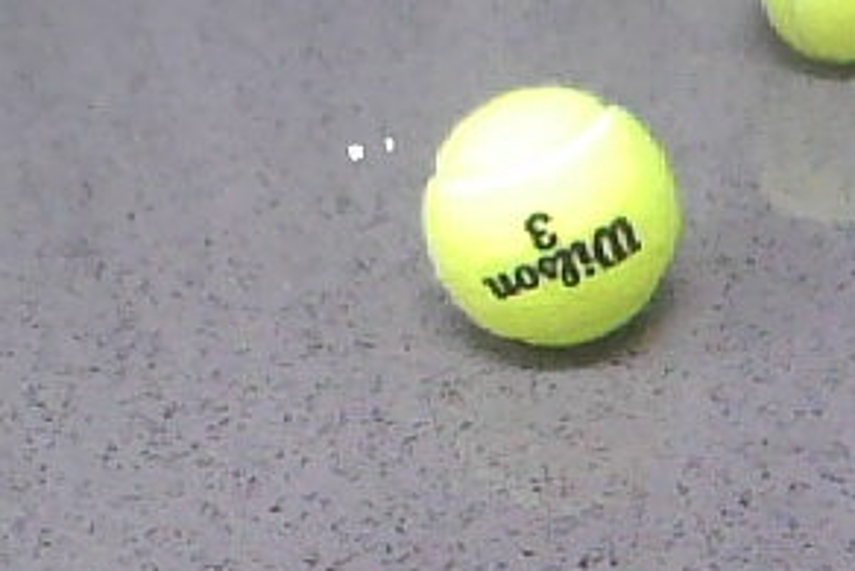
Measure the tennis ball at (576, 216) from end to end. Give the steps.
Real size ~ 6.8 cm
Edge pixels: (423, 216), (680, 216)
Size in pixels = 680 - 423 = 257 px
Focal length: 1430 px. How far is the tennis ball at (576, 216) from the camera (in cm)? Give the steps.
Depth = focal length * real size / size in pixels = 1430 * 6.8 / 257 = 37.8 cm
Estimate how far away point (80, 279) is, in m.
0.435
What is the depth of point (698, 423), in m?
0.379
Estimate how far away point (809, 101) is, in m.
0.500
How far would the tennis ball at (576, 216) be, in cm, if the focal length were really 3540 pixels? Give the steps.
Depth = focal length * real size / size in pixels = 3540 * 6.8 / 257 = 93.7 cm
